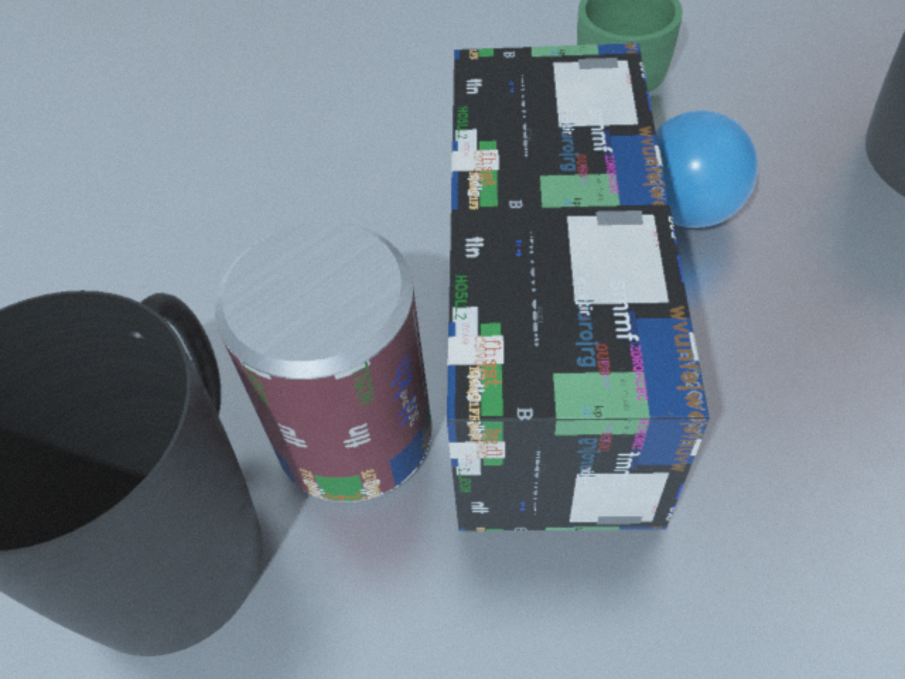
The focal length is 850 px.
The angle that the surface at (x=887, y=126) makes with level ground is 87°.
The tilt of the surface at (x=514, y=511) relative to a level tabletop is 90°.
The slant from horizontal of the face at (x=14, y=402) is 88°.
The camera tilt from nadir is 36°.
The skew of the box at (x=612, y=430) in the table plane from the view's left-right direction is 89°.
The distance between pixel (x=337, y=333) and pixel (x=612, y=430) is 4in.
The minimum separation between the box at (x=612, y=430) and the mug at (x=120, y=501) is 3in.
